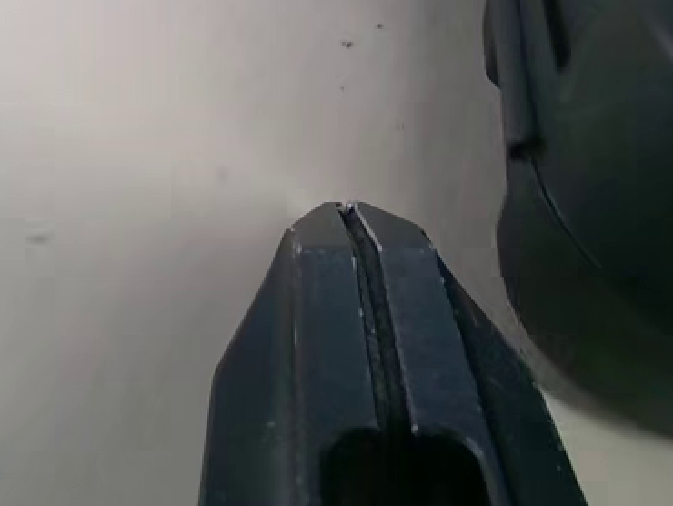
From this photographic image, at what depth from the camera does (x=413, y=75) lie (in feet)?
0.416

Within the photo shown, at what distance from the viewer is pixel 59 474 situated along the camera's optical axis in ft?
0.284

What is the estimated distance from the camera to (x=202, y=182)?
0.367ft

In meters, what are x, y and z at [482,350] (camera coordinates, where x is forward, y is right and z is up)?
(0.068, 0.013, -0.009)

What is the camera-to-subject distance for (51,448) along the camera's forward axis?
0.088m

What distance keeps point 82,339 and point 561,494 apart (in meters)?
0.064

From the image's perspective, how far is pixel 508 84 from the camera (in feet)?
0.319

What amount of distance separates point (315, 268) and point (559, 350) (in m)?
0.038

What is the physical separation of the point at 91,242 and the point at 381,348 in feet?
0.183

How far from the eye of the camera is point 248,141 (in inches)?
4.61

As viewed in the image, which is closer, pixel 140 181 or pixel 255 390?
pixel 255 390

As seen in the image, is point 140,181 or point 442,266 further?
point 140,181

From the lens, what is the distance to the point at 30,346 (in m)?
0.096

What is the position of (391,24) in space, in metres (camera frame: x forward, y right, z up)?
(0.133, 0.010, 0.043)

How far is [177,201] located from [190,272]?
0.042 feet

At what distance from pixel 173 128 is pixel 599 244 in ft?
0.226

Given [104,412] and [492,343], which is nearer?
[492,343]

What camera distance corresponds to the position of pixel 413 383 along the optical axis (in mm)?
64

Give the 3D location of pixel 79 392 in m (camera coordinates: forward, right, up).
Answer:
(0.093, -0.034, -0.018)

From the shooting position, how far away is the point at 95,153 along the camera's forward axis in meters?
0.112
